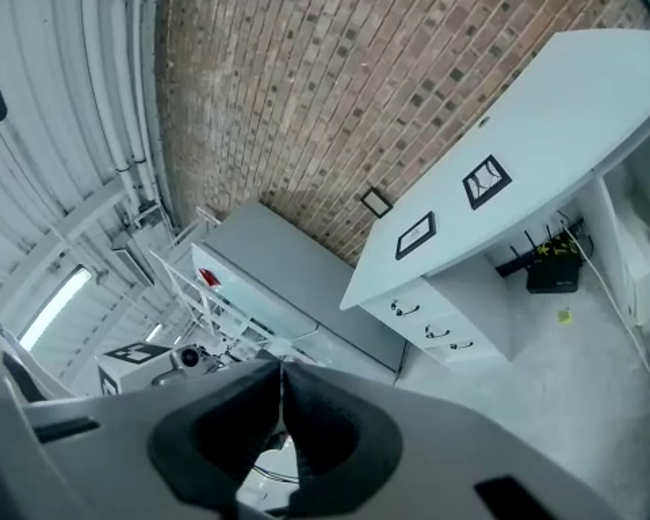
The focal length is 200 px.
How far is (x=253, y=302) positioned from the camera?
3.975 feet

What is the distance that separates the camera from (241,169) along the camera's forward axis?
128.3cm

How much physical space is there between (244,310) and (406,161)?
1392mm

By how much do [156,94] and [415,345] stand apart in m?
2.638

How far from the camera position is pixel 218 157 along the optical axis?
1264 millimetres

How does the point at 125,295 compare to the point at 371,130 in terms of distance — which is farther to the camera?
the point at 125,295

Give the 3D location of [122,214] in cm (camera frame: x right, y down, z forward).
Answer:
(-230.1, -55.9, 164.0)

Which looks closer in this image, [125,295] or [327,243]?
[327,243]

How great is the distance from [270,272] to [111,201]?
5.818 feet

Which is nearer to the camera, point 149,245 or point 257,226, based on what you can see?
point 257,226

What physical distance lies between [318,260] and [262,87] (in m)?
1.069

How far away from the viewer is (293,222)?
1.489m

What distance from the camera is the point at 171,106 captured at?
1020mm

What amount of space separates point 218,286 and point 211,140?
3.408 feet

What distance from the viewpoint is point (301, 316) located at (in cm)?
112.9

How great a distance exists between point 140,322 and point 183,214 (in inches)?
123.96

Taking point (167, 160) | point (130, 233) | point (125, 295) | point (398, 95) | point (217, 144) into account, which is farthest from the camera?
point (125, 295)

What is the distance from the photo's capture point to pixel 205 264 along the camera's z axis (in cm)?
110.4

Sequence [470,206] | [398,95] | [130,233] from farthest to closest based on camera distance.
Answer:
[130,233] > [398,95] > [470,206]

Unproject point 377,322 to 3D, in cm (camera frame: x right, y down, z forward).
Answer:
(35.8, 42.0, 135.6)

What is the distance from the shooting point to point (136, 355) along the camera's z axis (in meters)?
0.131

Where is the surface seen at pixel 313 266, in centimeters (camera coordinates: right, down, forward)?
(-7.3, 3.9, 132.5)

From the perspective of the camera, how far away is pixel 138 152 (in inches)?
43.46
